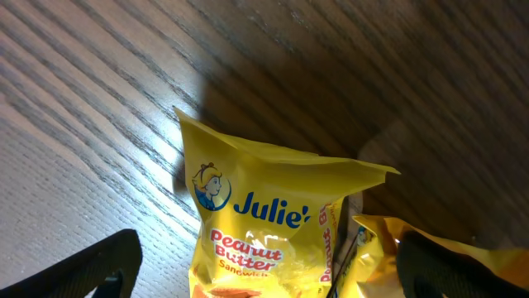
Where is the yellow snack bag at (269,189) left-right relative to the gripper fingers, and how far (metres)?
0.002 m to the right
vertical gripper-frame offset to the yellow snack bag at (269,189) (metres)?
0.028 m up
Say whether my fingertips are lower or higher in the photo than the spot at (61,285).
higher
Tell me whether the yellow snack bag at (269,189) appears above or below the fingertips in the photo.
above
